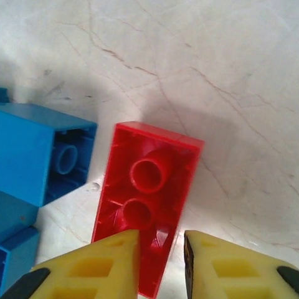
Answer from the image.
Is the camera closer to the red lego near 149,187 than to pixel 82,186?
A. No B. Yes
B.
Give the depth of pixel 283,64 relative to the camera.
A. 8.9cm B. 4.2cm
A.
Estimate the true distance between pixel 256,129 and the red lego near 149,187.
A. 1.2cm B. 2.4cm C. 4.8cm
C.
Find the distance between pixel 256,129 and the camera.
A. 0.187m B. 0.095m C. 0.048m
B.
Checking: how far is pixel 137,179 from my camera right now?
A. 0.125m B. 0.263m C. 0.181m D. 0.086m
D.
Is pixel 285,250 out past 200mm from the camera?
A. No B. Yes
A.
